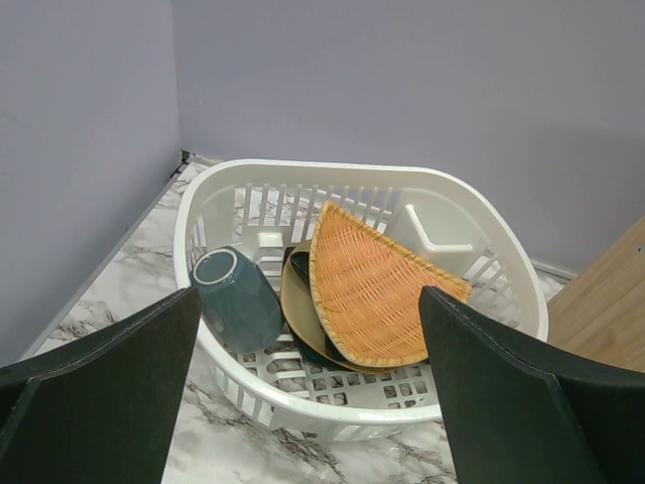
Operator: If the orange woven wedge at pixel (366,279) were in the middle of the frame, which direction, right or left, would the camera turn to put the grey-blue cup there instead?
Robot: left
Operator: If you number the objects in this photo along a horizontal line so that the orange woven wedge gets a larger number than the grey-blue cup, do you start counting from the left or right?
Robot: left
